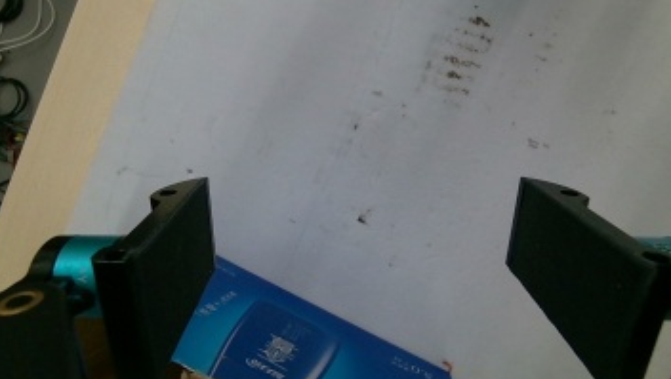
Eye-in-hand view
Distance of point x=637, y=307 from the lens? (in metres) 0.071 m
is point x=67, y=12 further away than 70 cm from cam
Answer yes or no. yes
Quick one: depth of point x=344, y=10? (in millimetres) 339 mm
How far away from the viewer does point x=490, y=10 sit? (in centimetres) 32.4 cm
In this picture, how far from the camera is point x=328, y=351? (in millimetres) 273 mm
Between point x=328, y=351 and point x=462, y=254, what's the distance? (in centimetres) 13.1 cm
